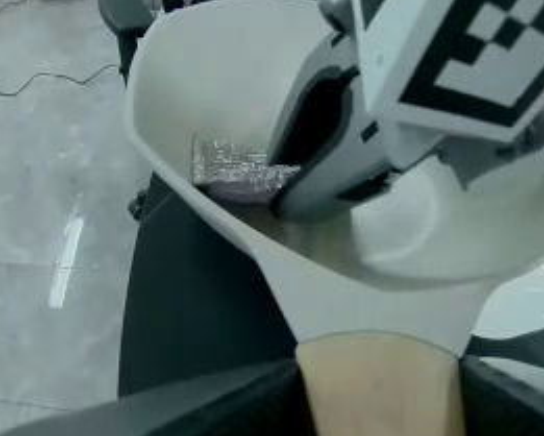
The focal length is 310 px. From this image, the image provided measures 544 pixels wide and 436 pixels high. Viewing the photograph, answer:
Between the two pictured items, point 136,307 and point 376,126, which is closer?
point 376,126

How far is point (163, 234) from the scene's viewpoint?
8.64 inches

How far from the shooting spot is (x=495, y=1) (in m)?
0.049

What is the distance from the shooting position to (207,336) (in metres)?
0.185

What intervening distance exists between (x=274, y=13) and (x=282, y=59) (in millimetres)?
44

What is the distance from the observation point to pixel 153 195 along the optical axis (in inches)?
9.34

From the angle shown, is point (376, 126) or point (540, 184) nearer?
point (376, 126)

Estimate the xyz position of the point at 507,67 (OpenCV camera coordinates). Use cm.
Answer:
(6.1, -4.2, 6.3)

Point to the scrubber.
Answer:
(236, 174)

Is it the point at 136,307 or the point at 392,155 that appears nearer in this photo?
the point at 392,155

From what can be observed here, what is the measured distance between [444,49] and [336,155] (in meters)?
0.083

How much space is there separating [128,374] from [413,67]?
19.7 cm

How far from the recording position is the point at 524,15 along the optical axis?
51mm

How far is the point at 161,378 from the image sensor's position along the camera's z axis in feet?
0.558

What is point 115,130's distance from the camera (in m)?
1.380

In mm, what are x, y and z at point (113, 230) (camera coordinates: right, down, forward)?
(-556, 44, 1124)

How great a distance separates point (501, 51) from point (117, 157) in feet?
4.713

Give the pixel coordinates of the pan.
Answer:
(205, 74)

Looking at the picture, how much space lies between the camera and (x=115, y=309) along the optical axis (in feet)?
3.207
